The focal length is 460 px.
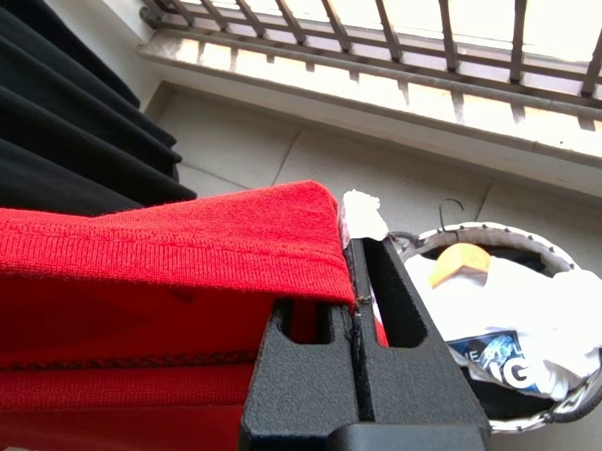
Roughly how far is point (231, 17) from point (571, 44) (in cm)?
87.6

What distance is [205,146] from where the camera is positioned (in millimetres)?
1662

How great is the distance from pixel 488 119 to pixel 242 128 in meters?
0.88

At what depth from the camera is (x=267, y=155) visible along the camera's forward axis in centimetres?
153.4

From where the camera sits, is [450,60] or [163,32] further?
[163,32]

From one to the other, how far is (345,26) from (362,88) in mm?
152

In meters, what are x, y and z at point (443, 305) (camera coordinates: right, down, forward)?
(0.259, 0.146, 0.836)

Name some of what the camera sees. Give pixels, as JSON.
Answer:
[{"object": "laundry basket", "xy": [552, 251]}]

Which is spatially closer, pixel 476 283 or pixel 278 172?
pixel 476 283

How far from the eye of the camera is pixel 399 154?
1.33 metres

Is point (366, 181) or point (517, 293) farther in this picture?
point (366, 181)

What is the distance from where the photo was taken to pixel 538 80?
92.5 centimetres

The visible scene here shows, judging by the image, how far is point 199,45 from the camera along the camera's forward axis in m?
1.42

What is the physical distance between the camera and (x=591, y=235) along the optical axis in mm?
1065

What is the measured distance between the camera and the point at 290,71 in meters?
1.25

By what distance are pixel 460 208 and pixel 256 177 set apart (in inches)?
26.26

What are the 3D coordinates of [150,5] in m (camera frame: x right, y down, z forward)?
(-0.490, -0.716, 1.461)

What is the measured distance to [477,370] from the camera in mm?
768
